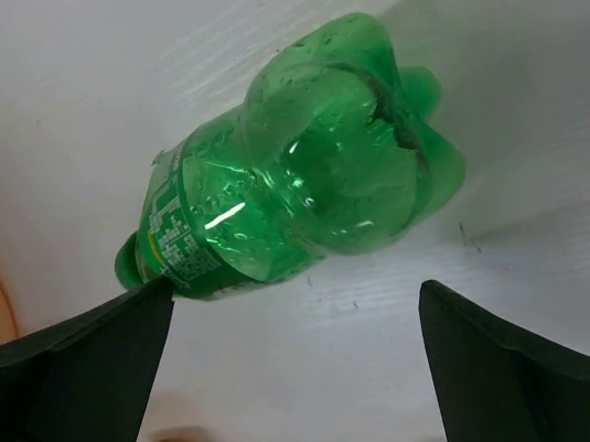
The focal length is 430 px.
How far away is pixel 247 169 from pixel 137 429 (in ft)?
0.26

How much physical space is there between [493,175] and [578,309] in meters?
0.06

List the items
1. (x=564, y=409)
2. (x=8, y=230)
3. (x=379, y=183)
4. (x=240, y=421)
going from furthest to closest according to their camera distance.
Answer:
(x=8, y=230), (x=240, y=421), (x=379, y=183), (x=564, y=409)

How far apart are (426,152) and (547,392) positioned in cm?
6.6

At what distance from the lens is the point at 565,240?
0.479 ft

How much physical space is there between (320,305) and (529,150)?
110 mm

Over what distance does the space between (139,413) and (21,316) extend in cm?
25.2

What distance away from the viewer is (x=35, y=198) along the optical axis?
0.26m

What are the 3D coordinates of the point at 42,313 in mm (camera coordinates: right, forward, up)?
(-178, 307, -65)

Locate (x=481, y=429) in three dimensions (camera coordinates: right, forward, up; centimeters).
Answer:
(4.1, 9.2, -4.6)

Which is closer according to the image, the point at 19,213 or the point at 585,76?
the point at 585,76

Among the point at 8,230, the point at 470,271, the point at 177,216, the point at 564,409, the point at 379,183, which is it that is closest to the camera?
the point at 564,409

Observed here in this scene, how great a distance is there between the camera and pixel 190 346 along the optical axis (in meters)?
0.25

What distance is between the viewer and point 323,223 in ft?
0.37

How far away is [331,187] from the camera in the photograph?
109 millimetres

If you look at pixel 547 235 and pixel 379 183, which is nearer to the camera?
pixel 379 183

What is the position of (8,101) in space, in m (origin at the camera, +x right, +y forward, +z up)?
(-0.154, 0.238, 0.064)

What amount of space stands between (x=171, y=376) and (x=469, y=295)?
193 millimetres

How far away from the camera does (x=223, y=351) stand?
242mm

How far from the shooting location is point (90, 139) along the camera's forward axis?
22.3cm

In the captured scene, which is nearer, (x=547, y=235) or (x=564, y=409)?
(x=564, y=409)

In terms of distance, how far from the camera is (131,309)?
11.8 centimetres

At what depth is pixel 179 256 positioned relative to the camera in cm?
13.5
